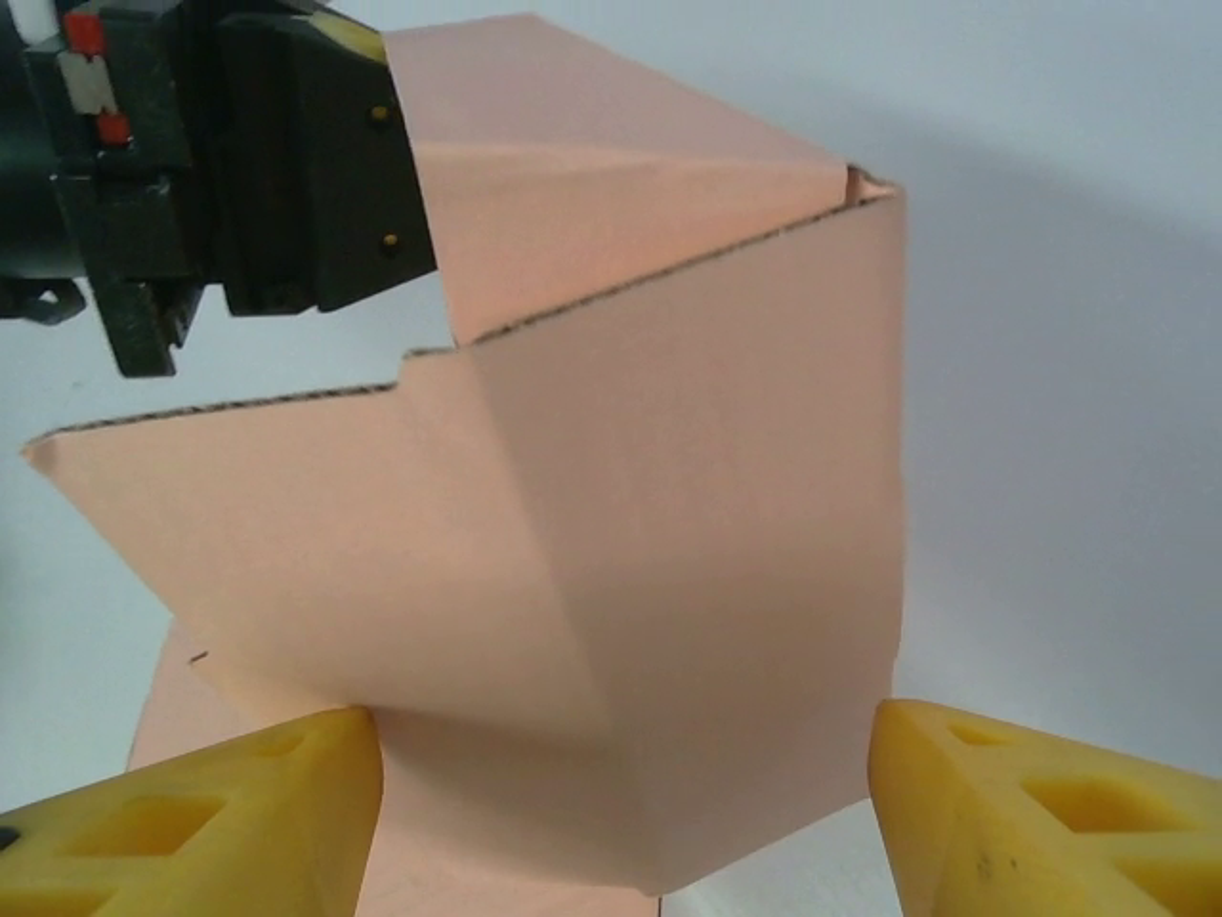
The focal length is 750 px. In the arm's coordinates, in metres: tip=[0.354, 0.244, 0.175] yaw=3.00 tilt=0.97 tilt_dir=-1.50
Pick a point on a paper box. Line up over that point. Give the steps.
Paper box: pixel (596, 553)
Going straight down, the gripper lands at: (622, 740)
Offset right in the picture ≈ 0.005 m, ignoring height (the point only appears left of the landing spot because of the viewpoint)
Offset up in the picture ≈ 0.016 m
Picture right, in the arm's axes = (cos(yaw), sin(yaw)) = (cos(3.00), sin(3.00)) = (-0.990, 0.141)
Picture up, in the arm's axes = (-sin(yaw), cos(yaw)) = (-0.141, -0.990)
Move = offset right * picture right + offset up * picture up = 0.005 * (-0.990, 0.141) + 0.016 * (-0.141, -0.990) = (-0.007, -0.015) m
Target = tip + move = (0.354, 0.244) + (-0.007, -0.015) = (0.347, 0.229) m
Distance to move = sqrt((-0.007)^2 + (-0.015)^2) = 0.017 m
Lined up to begin with (within 0.02 m)? 0.017 < 0.02, so yes
